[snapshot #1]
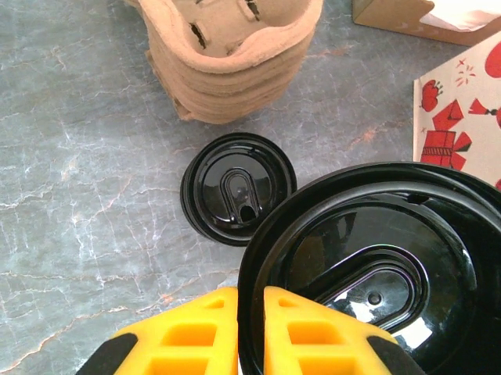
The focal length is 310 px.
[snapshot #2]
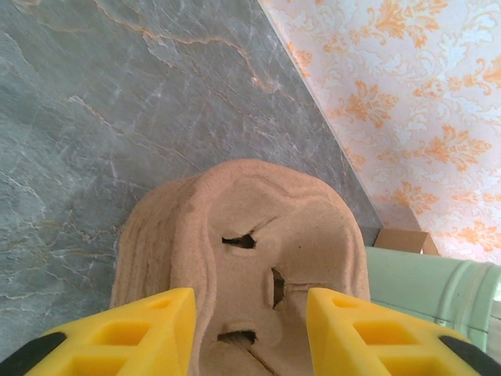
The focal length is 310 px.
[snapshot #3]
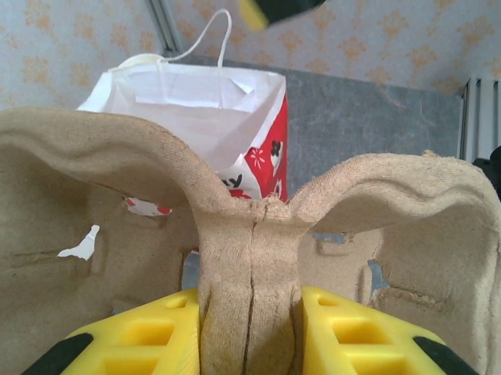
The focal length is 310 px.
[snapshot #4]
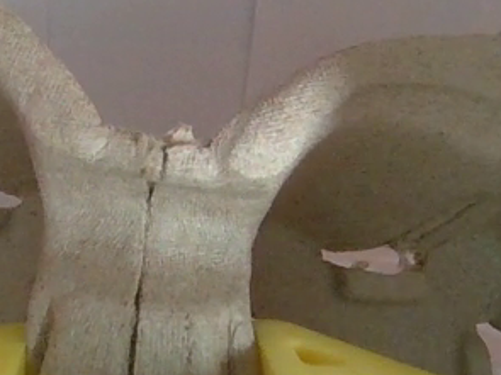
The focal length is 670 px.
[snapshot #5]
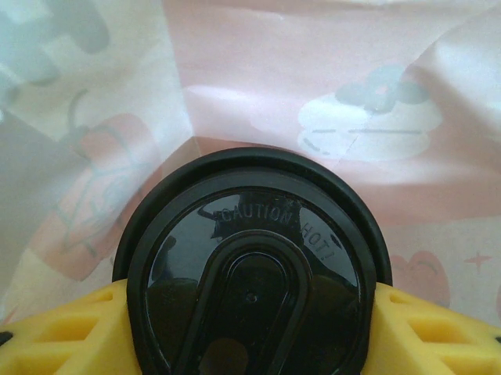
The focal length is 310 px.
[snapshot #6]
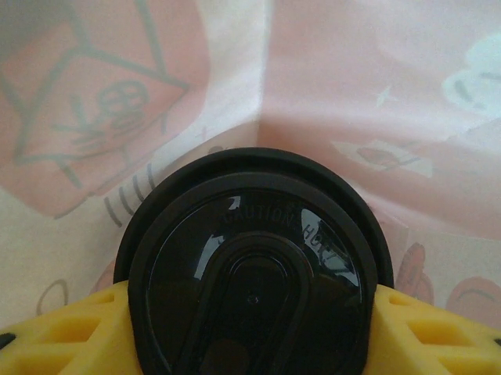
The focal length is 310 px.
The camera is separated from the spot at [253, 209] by 3 inches.
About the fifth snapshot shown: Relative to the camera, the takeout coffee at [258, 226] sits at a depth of 3 inches.
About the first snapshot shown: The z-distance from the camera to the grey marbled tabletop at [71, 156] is 11 inches.
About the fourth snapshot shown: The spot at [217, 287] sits 3 inches from the camera.
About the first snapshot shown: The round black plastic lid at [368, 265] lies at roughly 4 inches from the camera.
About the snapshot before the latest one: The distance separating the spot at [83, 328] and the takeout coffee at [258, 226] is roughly 2 inches.
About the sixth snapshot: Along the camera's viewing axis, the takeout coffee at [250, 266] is 3 inches out.
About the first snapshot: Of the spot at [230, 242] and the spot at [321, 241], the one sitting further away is the spot at [230, 242].
